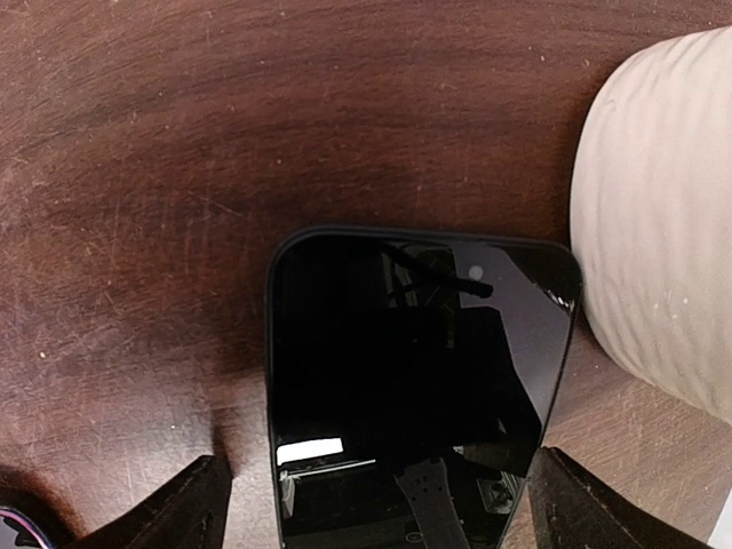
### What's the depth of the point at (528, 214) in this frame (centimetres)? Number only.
8.8

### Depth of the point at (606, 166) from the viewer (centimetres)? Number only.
7.1

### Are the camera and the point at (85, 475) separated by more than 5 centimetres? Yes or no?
yes

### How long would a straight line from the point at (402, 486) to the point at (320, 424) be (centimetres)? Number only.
3.0

